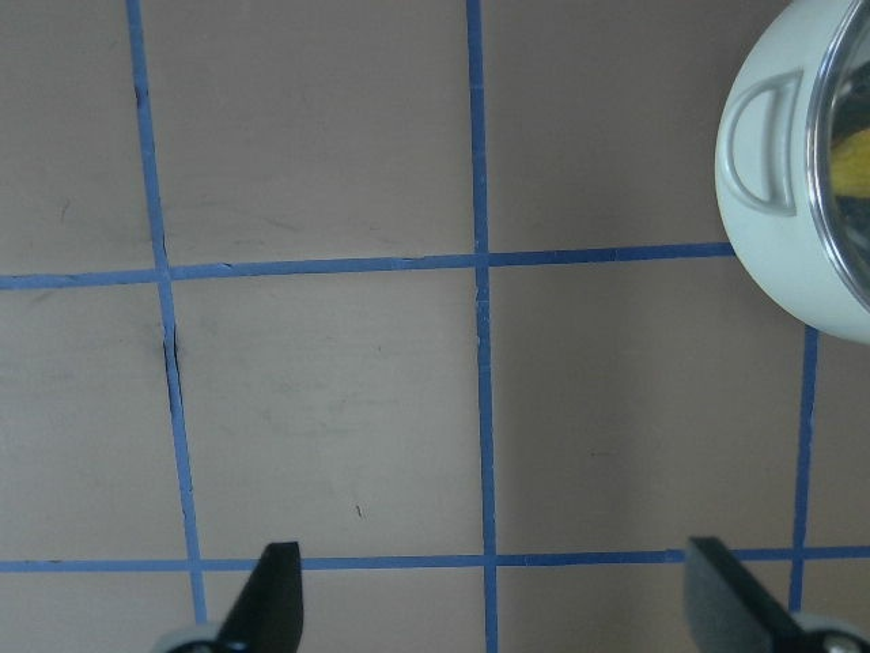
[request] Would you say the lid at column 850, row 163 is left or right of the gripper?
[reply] Right.
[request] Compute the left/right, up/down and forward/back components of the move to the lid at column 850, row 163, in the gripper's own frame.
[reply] Right: 0.225 m, then up: 0.131 m, then forward: 0.215 m.
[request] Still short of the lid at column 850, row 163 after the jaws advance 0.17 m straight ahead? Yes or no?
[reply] Yes.
